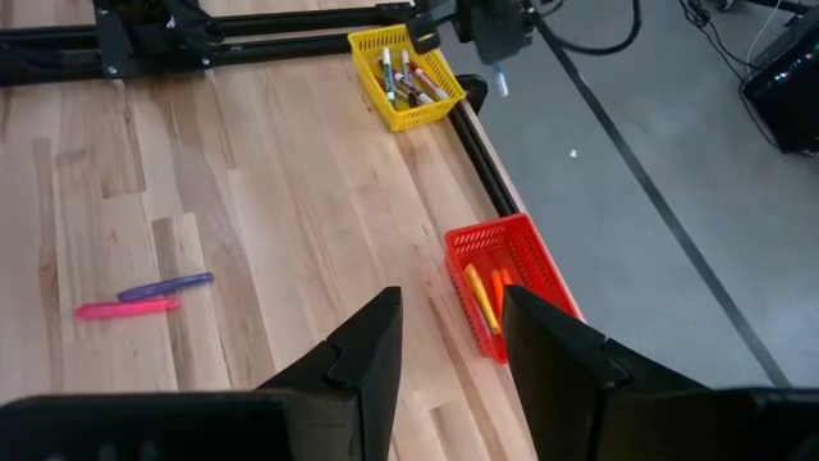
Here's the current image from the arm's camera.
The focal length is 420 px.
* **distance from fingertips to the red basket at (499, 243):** 43.3 centimeters.
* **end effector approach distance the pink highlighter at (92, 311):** 25.0 centimeters.
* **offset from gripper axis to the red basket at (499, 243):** 9.5 centimeters right, 14.7 centimeters down.
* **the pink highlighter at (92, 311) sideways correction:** 32.6 centimeters left.
